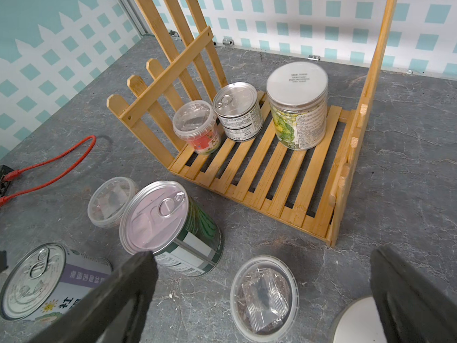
Per the wrist feed, pointing the jaws at the floor cup needs a move down.
In the pointing direction, the distance still to close between the jaws and the floor cup is 77 mm.
